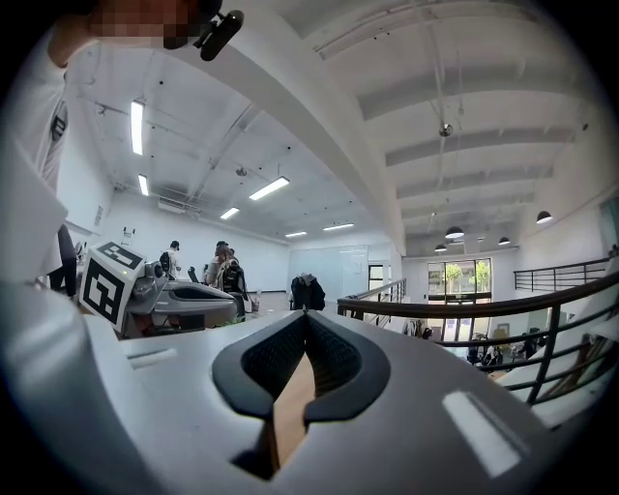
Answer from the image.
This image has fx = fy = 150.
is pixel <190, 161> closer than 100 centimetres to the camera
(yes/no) no
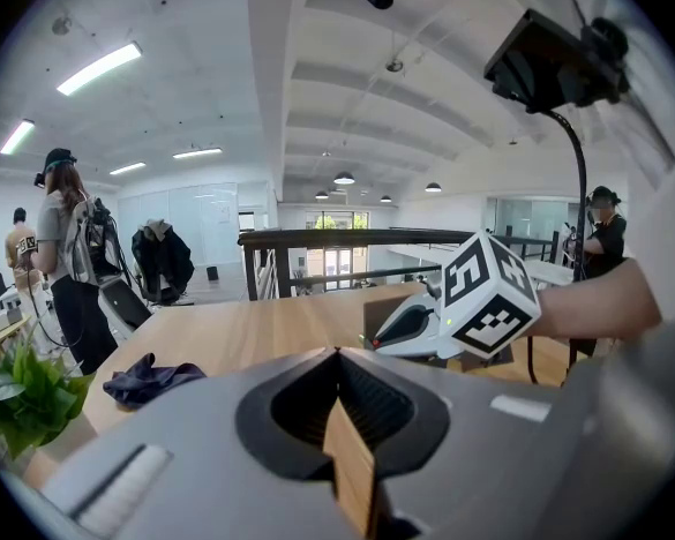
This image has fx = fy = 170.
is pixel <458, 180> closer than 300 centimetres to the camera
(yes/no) no
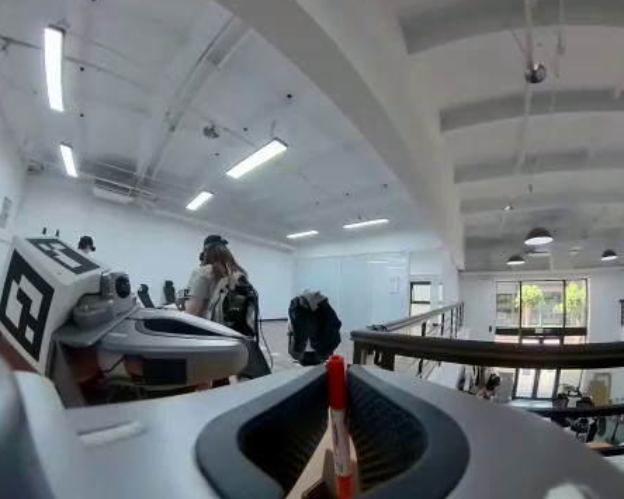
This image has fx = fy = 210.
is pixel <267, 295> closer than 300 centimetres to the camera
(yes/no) no
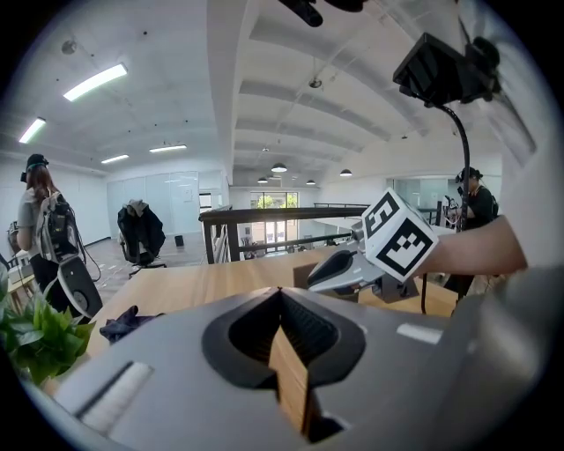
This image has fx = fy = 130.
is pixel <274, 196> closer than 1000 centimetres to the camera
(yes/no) yes
